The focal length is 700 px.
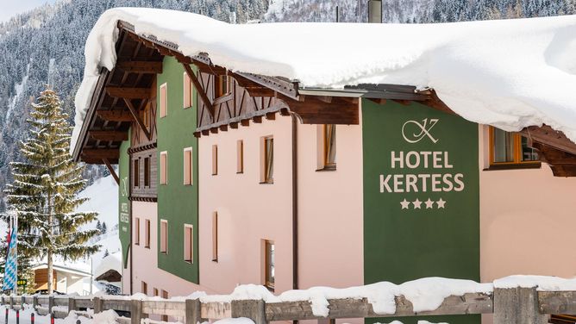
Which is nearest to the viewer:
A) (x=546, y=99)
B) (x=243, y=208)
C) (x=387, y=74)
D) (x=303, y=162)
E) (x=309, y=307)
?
(x=309, y=307)

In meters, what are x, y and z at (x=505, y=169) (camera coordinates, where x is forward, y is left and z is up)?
(10.54, -3.29, -0.11)

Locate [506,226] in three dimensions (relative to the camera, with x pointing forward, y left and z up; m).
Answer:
(10.52, -3.30, -0.97)

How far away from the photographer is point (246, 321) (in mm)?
6387

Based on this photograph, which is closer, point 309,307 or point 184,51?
point 309,307

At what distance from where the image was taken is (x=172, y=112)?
70.7 feet

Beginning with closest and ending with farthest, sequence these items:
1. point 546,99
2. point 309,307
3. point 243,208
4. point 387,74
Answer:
1. point 309,307
2. point 546,99
3. point 387,74
4. point 243,208

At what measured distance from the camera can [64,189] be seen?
43062mm

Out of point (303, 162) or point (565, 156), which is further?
point (303, 162)

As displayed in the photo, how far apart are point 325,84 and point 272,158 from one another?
5.49 metres

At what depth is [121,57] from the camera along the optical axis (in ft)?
68.2

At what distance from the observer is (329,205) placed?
11680 mm

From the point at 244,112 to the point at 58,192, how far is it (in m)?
30.5

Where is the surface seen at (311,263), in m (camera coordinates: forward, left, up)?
(12.30, -0.42, -1.79)

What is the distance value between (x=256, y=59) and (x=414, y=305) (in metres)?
4.90

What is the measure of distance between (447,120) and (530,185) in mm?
1570

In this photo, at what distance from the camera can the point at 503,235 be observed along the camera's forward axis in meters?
10.6

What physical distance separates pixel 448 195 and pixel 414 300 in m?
4.77

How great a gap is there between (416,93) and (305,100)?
1.57 metres

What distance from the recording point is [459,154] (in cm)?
1086

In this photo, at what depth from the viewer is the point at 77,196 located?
44750 mm

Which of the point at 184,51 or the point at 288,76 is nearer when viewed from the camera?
the point at 288,76

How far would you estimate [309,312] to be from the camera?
6.40 metres
